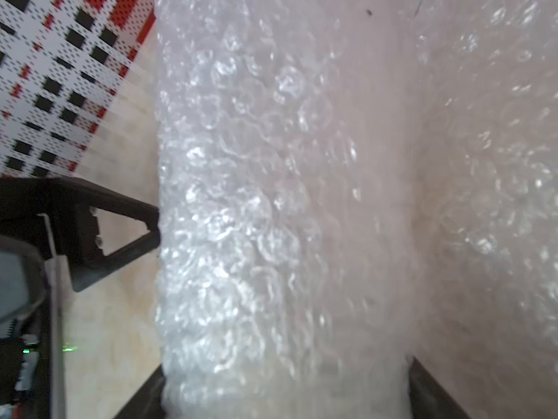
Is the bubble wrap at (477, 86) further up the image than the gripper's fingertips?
yes
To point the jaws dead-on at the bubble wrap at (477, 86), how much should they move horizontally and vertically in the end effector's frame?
right by 7.7 centimetres, then up by 8.2 centimetres
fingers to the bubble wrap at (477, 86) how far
around 12.8 centimetres
